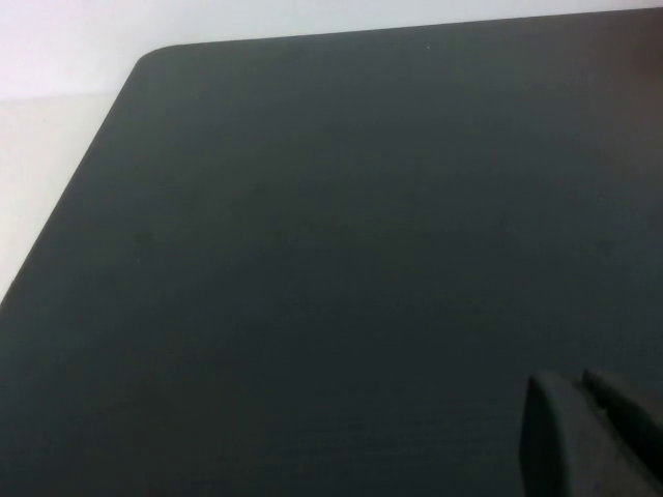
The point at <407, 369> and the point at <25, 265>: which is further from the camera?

the point at <25, 265>

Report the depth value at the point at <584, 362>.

25.7 cm

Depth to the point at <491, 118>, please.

41.1 cm

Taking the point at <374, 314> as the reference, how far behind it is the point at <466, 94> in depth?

15.1 cm

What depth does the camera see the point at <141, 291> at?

31.9 cm

